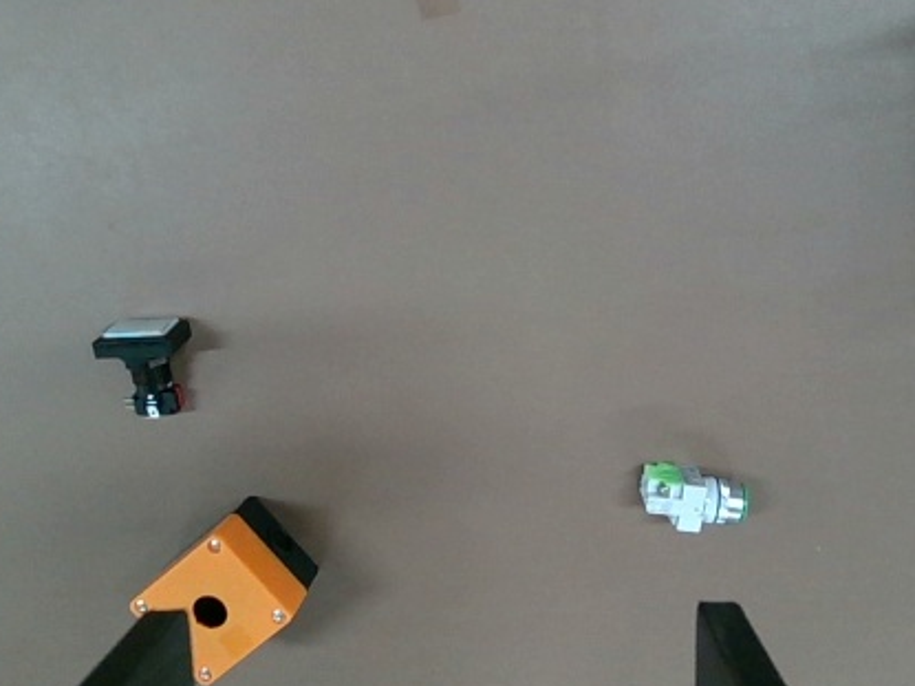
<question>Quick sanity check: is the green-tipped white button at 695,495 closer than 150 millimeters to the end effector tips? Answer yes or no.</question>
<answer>No.</answer>
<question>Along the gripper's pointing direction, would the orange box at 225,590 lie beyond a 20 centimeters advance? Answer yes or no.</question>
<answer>Yes.</answer>
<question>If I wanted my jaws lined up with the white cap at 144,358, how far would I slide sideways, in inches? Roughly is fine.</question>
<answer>Left by 8 inches.</answer>
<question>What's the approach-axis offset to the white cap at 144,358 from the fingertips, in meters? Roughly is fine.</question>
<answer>About 0.36 meters.</answer>
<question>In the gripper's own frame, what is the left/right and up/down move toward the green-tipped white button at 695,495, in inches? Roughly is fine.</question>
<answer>Right by 5 inches; down by 3 inches.</answer>
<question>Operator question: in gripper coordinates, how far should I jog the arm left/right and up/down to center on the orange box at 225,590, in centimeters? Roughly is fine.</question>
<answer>Left by 16 centimeters; down by 14 centimeters.</answer>
